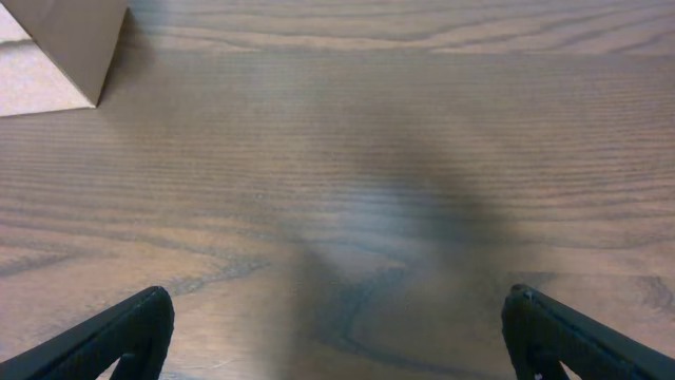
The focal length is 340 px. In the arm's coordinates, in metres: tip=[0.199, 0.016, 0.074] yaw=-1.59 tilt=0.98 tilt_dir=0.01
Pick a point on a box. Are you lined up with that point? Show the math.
Box: pixel (59, 33)
Spot straight below the gripper: (340, 351)
Error right in the picture: about -0.186 m
Error up in the picture: about 0.182 m
Picture right, in the arm's axes = (cos(yaw), sin(yaw)) = (cos(-1.59), sin(-1.59)) = (-0.019, -1.000)
Picture up, in the arm's axes = (-sin(yaw), cos(yaw)) = (1.000, -0.019)
Move = error right * picture right + error up * picture up = -0.186 * (-0.019, -1.000) + 0.182 * (1.000, -0.019) = (0.186, 0.183) m
Goal = tip + move = (0.199, 0.016) + (0.186, 0.183) = (0.385, 0.199) m
Length of the move = sqrt(0.186^2 + 0.183^2) = 0.261 m
Lined up (within 0.02 m)? 0.261 >= 0.02, so no
